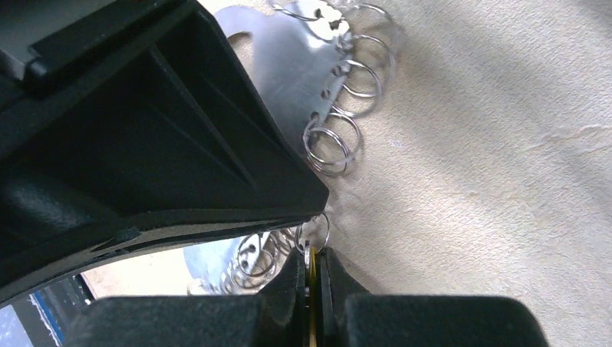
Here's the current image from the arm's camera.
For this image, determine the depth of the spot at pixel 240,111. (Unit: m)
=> 0.113 m
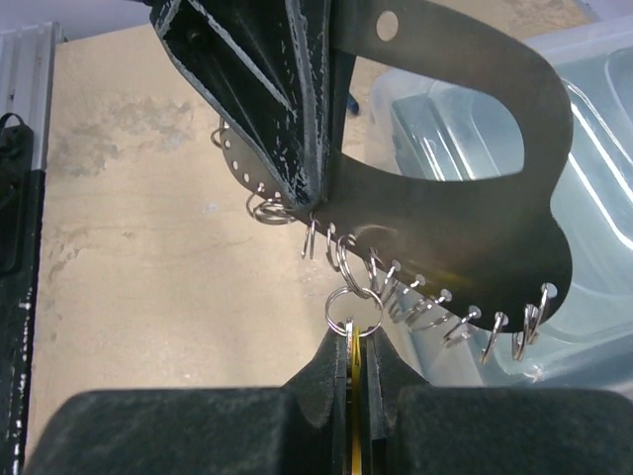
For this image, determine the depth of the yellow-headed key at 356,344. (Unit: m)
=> 0.112 m
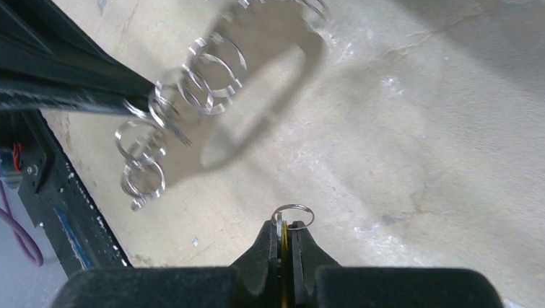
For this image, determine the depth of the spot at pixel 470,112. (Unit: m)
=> 0.150 m
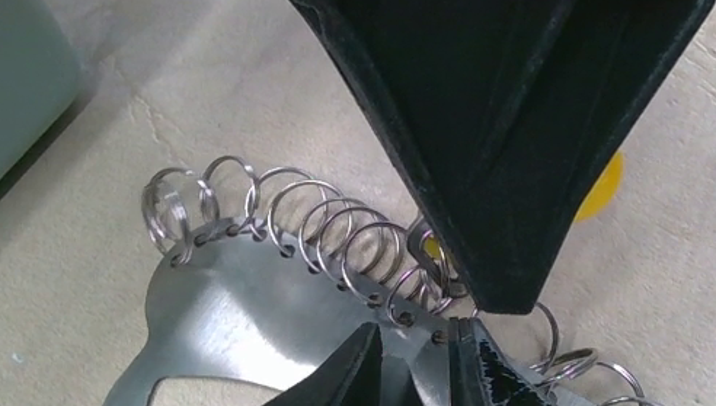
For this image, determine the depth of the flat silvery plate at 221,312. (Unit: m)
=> 0.176 m
